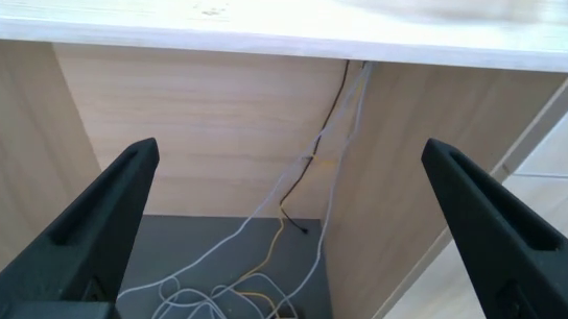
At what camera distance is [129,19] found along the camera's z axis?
0.244 metres

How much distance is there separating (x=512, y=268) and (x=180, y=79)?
2.886 ft

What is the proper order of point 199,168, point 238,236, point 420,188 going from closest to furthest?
point 420,188 → point 199,168 → point 238,236

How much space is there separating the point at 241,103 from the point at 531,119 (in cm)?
67.9

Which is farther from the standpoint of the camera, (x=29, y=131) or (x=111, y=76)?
(x=111, y=76)

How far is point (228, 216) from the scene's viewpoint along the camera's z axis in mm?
1284

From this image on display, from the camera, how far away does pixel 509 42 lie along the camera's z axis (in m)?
0.286

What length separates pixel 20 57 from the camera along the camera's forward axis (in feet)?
2.290

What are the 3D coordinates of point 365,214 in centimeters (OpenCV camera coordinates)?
(19.7, 13.2, 85.0)

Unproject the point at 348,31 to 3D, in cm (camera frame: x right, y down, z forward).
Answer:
(4.8, -9.6, 26.6)

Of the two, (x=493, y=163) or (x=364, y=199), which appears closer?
(x=493, y=163)

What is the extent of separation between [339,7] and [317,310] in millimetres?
1007

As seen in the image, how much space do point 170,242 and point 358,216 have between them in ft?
2.192

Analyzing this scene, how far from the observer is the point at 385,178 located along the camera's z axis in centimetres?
74.5

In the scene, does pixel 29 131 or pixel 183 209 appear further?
pixel 183 209

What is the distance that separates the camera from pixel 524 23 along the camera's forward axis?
0.323 m

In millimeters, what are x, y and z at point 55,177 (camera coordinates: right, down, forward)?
(-559, 45, 835)

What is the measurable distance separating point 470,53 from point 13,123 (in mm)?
800

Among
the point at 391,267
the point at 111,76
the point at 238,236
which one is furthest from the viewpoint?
the point at 238,236

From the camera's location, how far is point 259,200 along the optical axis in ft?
4.042

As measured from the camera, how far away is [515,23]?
320 millimetres

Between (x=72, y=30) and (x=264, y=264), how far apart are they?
40.94 inches

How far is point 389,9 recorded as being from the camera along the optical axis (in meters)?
0.303
